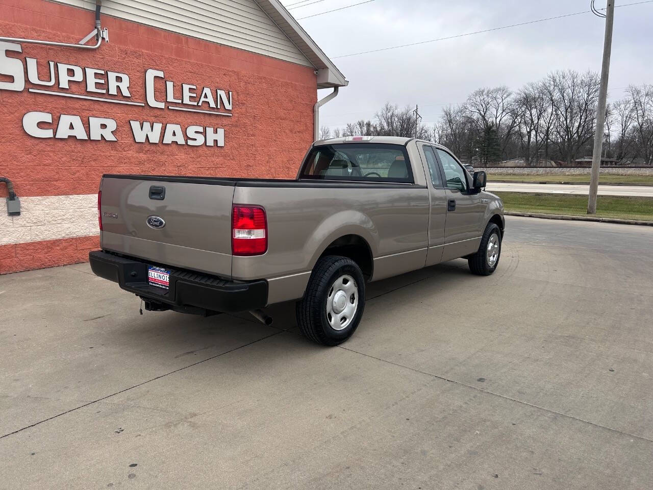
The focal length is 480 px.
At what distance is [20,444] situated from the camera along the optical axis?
112 inches

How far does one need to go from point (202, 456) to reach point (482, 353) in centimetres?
259

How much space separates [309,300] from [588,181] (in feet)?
133

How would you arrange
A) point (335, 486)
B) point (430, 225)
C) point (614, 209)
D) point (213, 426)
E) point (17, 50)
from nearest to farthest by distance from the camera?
point (335, 486)
point (213, 426)
point (430, 225)
point (17, 50)
point (614, 209)

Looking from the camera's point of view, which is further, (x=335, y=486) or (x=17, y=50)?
(x=17, y=50)

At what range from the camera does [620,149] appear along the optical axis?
252ft

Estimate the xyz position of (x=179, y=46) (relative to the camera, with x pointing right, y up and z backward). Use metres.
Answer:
(-2.67, 3.61, -8.77)

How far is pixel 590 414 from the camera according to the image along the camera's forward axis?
3.24m

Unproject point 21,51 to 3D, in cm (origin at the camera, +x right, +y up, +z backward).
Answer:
(-426, 269, -672)

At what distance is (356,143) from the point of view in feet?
19.3

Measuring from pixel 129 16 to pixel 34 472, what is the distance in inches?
298

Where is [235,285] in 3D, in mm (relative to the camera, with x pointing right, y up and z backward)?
(-664, -294, -3535)

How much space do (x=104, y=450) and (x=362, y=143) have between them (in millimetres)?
4257

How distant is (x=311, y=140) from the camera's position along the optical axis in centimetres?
1177

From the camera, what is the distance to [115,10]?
7.75m

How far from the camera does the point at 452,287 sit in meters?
6.68

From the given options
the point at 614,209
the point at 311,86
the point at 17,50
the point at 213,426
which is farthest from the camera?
the point at 614,209

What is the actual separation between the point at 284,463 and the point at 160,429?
0.87 meters

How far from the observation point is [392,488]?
8.17ft

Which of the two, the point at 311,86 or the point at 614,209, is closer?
the point at 311,86

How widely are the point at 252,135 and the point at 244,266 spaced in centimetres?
727

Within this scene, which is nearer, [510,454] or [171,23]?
[510,454]

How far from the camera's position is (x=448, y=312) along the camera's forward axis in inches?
217
